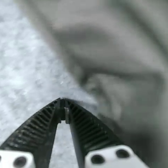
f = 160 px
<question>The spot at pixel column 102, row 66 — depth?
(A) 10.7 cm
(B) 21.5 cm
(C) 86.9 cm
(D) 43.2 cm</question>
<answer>(A) 10.7 cm</answer>
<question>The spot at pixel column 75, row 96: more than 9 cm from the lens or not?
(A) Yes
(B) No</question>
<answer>(A) Yes</answer>
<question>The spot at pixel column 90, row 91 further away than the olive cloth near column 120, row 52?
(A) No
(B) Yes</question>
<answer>(B) Yes</answer>
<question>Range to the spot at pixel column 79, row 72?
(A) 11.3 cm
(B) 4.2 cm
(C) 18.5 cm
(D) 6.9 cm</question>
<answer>(A) 11.3 cm</answer>
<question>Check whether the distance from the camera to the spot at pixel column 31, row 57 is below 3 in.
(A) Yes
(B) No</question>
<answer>(B) No</answer>
